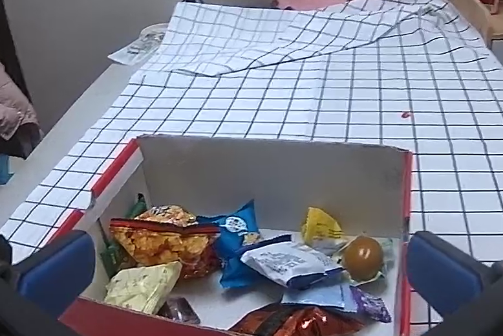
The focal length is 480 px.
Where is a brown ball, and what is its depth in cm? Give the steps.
Location: (364, 259)
Opposite edges: (347, 271), (379, 246)
Apparent size = √((379 - 347)² + (271 - 246)²) = 41 px
Real size ≈ 3.7 cm
Depth = focal length · real size / apparent size = 480 · 3.7 / 41 = 43.3 cm
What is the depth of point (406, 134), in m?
0.65
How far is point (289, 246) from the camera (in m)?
0.43
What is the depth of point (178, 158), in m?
0.49
